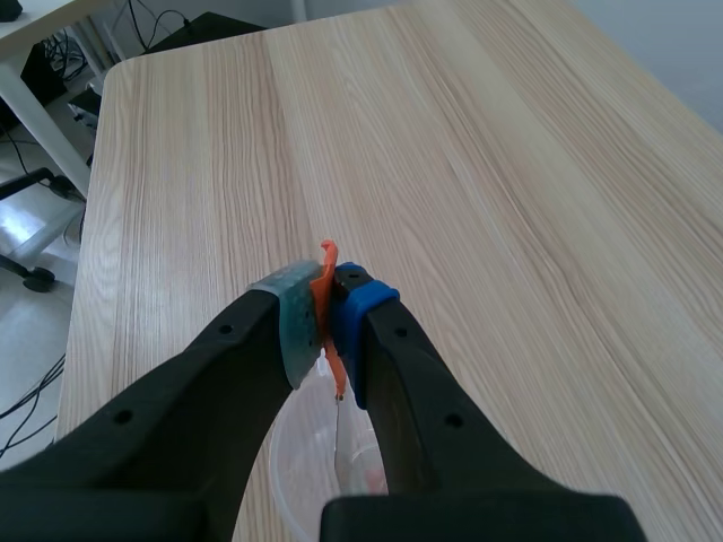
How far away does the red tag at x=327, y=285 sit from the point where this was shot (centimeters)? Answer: The depth is 11.8 centimeters.
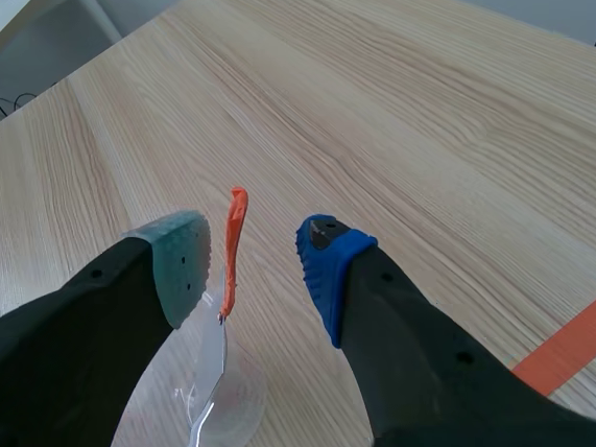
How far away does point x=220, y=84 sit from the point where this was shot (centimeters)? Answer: The depth is 46.2 centimeters.
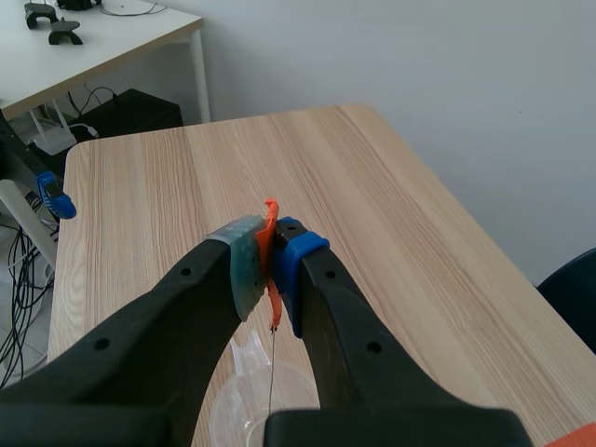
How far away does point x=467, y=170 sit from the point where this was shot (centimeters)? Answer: The depth is 92.5 centimeters.
